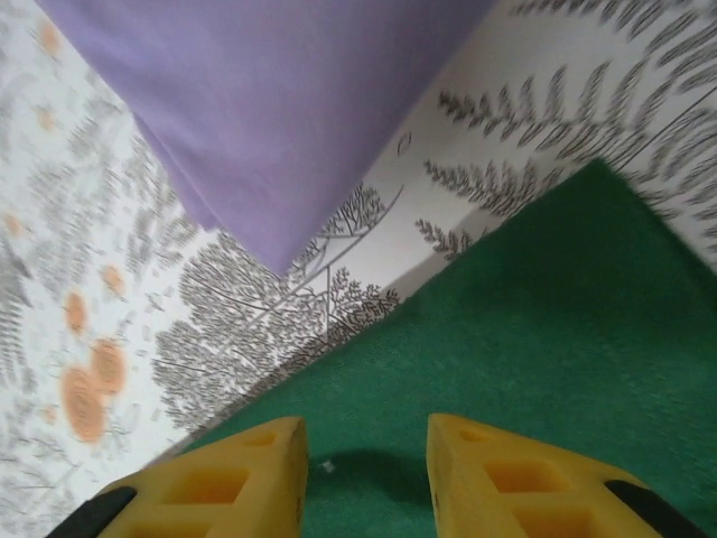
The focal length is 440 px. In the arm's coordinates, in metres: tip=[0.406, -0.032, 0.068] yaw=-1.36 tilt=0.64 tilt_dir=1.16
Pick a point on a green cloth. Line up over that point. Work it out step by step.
Green cloth: at (566, 333)
Where the gripper would land: (446, 373)
Gap right in the image ≈ 0.033 m
Gap up in the image ≈ 0.015 m
Image right, in the arm's axes = (cos(yaw), sin(yaw)) = (cos(-1.36), sin(-1.36)) = (0.209, -0.978)
Image up, in the arm's axes = (-sin(yaw), cos(yaw)) = (0.978, 0.209)
Move = gap right × image right + gap up × image up = 0.033 × (0.209, -0.978) + 0.015 × (0.978, 0.209) = (0.022, -0.029) m
Target = tip + move = (0.406, -0.032) + (0.022, -0.029) = (0.428, -0.061) m
Length of the move = √(0.022² + (-0.029)²) = 0.036 m
Lined up before the move (within 0.02 m)? 0.036 ≥ 0.02, so no
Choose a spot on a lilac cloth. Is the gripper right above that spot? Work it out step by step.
Lilac cloth: at (267, 103)
Where the gripper would land: (446, 373)
Gap right in the image ≈ -0.041 m
Gap up in the image ≈ 0.079 m
Image right, in the arm's axes = (cos(yaw), sin(yaw)) = (cos(-1.36), sin(-1.36)) = (0.209, -0.978)
Image up, in the arm's axes = (-sin(yaw), cos(yaw)) = (0.978, 0.209)
Move = gap right × image right + gap up × image up = -0.041 × (0.209, -0.978) + 0.079 × (0.978, 0.209) = (0.069, 0.057) m
Target = tip + move = (0.406, -0.032) + (0.069, 0.057) = (0.475, 0.025) m
Length of the move = √(0.069² + 0.057²) = 0.089 m
Lined up (within 0.02 m)? 0.089 ≥ 0.02, so no
